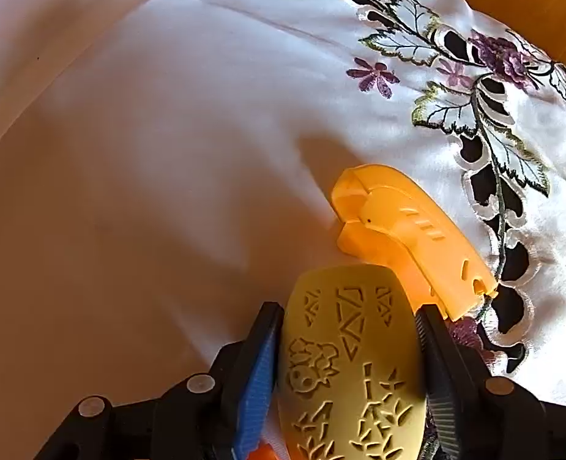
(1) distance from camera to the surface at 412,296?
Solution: 4.7 in.
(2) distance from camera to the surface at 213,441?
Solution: 2.7 in.
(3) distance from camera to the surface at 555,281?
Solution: 5.9 in.
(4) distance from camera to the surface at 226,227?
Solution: 5.4 in.
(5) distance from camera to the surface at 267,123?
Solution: 6.2 in.
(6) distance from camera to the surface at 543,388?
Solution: 5.0 in.
